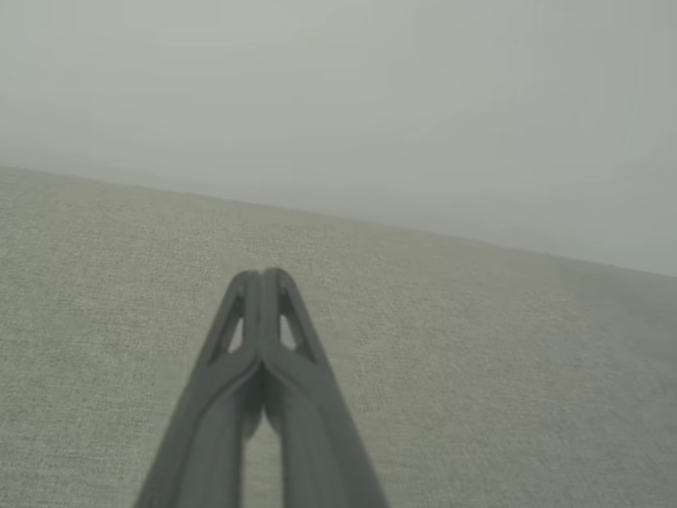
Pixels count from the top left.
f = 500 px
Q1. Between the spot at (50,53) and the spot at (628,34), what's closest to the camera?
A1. the spot at (50,53)

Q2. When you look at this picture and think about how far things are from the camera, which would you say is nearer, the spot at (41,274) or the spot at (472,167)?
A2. the spot at (41,274)

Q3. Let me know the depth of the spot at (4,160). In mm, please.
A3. 578 millimeters

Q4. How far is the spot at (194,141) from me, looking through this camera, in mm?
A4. 603 millimeters

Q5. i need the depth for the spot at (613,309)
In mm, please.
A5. 451 millimeters

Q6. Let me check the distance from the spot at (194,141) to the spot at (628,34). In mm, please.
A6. 538 millimeters

